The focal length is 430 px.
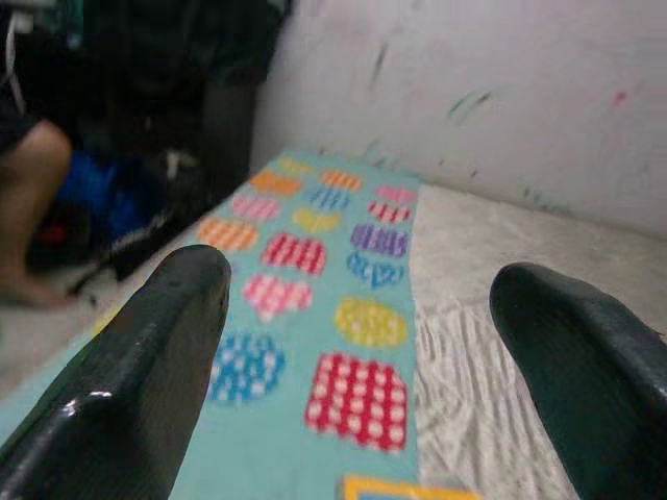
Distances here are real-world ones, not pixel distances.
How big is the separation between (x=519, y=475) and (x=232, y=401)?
0.371m

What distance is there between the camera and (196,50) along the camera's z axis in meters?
1.081

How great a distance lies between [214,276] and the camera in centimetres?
8.8

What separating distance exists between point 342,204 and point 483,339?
21.83 inches

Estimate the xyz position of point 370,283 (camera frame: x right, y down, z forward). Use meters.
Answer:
(0.066, 0.067, 0.846)

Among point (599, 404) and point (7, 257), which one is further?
point (7, 257)

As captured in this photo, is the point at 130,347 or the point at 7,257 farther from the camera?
the point at 7,257

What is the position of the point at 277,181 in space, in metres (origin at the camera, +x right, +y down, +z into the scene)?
(-0.171, -0.196, 1.213)

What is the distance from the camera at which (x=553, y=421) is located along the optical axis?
0.079 meters

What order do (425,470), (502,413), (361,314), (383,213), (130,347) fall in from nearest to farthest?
(130,347) < (425,470) < (502,413) < (361,314) < (383,213)

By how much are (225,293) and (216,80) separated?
115.4 centimetres

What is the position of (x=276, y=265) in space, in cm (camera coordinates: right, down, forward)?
(-12.0, 3.0, 84.1)

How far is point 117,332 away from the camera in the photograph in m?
0.065

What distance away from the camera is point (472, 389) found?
0.645 meters

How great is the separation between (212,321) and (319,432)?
48.3 cm

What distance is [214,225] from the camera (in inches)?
36.49

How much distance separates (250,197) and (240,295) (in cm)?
41.4

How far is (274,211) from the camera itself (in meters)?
1.042

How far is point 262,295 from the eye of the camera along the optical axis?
0.747m

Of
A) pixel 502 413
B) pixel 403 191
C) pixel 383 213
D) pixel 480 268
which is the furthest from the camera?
pixel 403 191

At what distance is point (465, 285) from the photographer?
3.000 feet

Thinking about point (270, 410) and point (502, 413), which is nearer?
point (270, 410)

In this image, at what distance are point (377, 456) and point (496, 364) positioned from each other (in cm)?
29.8
